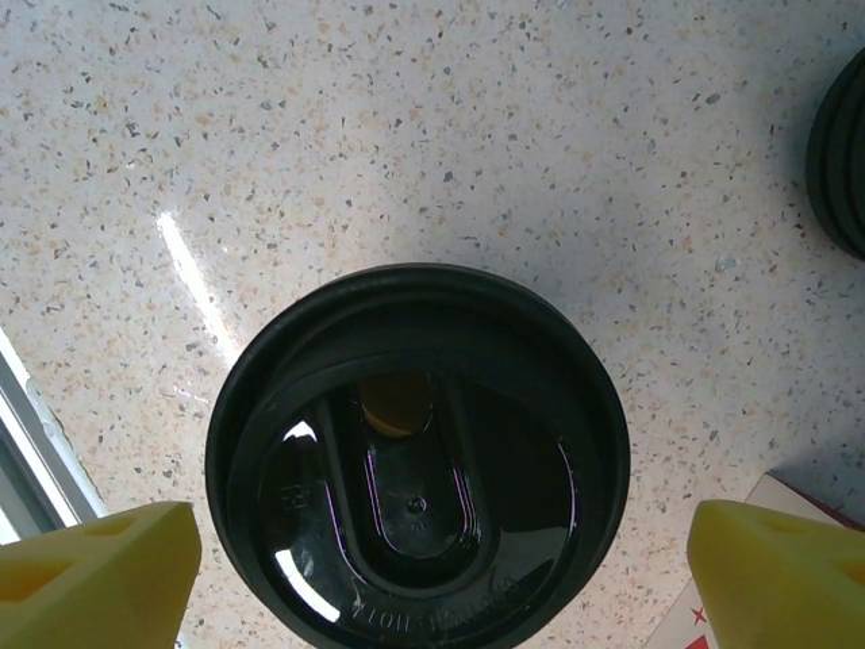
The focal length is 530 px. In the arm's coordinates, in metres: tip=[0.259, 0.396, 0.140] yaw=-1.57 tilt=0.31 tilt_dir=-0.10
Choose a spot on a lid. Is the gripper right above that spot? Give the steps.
Lid: pixel (419, 472)
Going straight down, the gripper lands at: (440, 501)
Offset right in the picture ≈ -0.004 m
Offset up in the picture ≈ 0.006 m
Picture right, in the arm's axes = (cos(yaw), sin(yaw)) = (cos(-1.57), sin(-1.57)) = (0.001, -1.000)
Picture up, in the arm's axes = (-sin(yaw), cos(yaw)) = (1.000, 0.001)
Move = offset right · picture right + offset up · picture up = -0.004 · (0.001, -1.000) + 0.006 · (1.000, 0.001) = (0.006, 0.004) m
New position = tip + move = (0.259, 0.396) + (0.006, 0.004) = (0.265, 0.400) m
Length of the move = √(0.006² + 0.004²) = 0.007 m
Lined up (within 0.02 m)? 0.007 < 0.02, so yes
